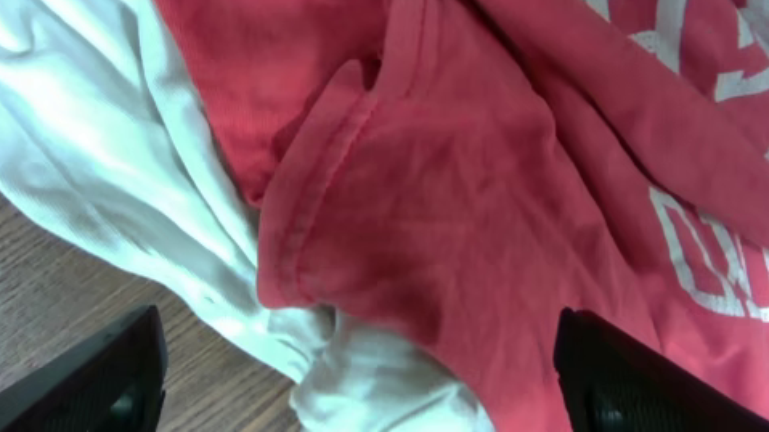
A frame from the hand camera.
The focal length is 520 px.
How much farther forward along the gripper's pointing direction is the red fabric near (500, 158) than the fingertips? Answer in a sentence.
Depth-wise, along the approach, the red fabric near (500, 158) lies in front of the fingers by 6.6 cm.

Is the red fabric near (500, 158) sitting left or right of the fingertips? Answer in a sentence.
Relative to the gripper, the red fabric near (500, 158) is on the right.

